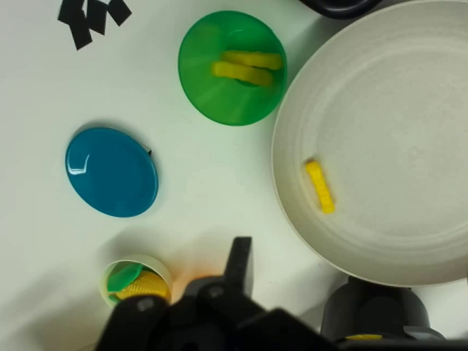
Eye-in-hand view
### To get to the small bowl at (x=139, y=258), does the blue disc need to travel up or down in the frame?
Down

### In camera terms, the target is the pale plate at (x=434, y=107): what left/right, up/down and forward/back move should the blue disc at (x=110, y=166) make to get there? Report lengths in centimeters.
30.1cm right, 4.5cm up and 6.2cm back

### Which side of the image should the small bowl at (x=139, y=258) move toward to become horizontally centred?
Right

### If the green cup were slid to the small bowl at (x=139, y=258), which way would it move in the image, down or up?
Down

### For the pale plate at (x=434, y=107) to end up at the green cup, does it shift right or left?
Left

